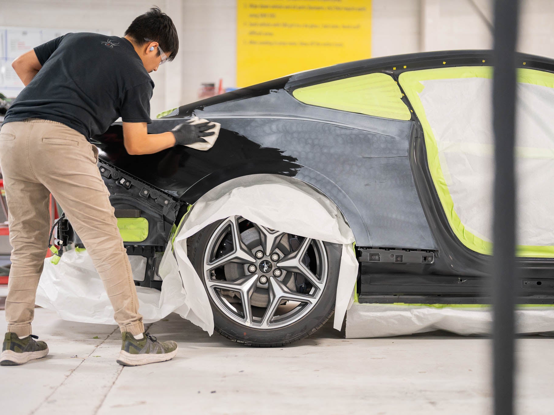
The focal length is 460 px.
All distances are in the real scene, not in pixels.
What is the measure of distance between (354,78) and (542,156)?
3.07 feet

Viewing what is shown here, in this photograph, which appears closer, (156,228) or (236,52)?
(156,228)

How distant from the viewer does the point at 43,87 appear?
178 cm

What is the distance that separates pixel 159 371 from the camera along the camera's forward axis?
1.71 m

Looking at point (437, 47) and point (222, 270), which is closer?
point (222, 270)

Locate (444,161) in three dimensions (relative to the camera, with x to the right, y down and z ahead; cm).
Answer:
(76, -21, 208)

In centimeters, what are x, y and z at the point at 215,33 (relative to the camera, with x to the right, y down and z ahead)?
(-85, -240, 634)

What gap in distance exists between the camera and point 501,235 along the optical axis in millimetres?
580

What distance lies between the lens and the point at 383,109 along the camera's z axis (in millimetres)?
2120

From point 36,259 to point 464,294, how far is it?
6.08ft

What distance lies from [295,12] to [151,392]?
583 cm

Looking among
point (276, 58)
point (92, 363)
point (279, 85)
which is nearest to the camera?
point (92, 363)

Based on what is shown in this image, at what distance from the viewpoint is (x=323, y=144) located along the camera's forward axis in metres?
2.06

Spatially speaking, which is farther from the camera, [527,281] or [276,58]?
[276,58]

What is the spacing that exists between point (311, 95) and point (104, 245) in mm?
1113

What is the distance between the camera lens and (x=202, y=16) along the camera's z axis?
6330 millimetres

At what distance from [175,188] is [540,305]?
1.74 metres

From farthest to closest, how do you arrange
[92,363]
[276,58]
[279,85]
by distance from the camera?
[276,58], [279,85], [92,363]

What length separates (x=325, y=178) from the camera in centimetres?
205

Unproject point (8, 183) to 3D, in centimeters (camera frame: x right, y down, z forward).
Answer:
(-108, -10, 185)

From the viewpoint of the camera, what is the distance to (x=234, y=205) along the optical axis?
198cm

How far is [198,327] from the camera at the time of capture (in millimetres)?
2440

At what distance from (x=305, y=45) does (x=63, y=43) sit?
489 cm
